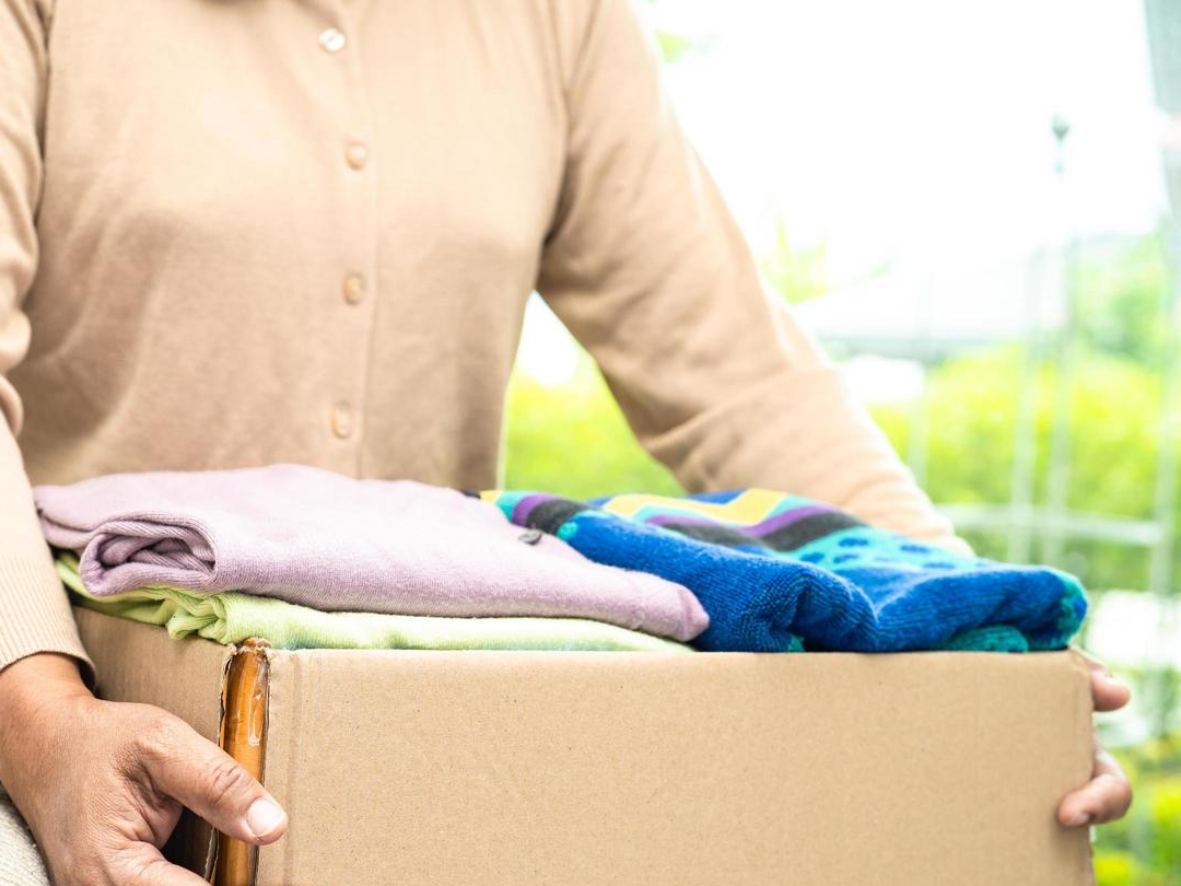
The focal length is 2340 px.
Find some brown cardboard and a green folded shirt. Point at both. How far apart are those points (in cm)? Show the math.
Brown cardboard: pixel (650, 812), depth ≈ 97.3 cm
Green folded shirt: pixel (343, 627), depth ≈ 94.3 cm
Difference in the image plane ≈ 14.9 cm
Depth difference = 97.3 - 94.3 = 3.0 cm
Distance = √(difference in the image plane² + depth difference²) = √(14.9² + 3.0²) = 15.2 cm
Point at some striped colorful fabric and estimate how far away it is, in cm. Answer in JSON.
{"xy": [808, 575], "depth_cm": 100.9}
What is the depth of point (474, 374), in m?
1.407
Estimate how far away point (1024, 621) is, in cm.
109.9
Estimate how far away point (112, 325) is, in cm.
127.7
